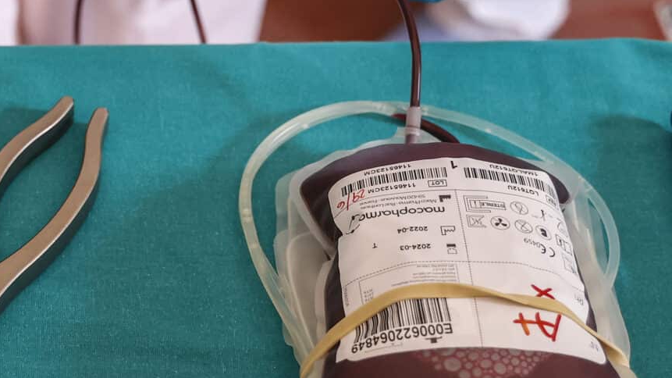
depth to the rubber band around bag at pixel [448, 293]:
64.5 cm.
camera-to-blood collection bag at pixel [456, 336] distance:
63.4 cm.
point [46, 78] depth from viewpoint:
77.9 cm.
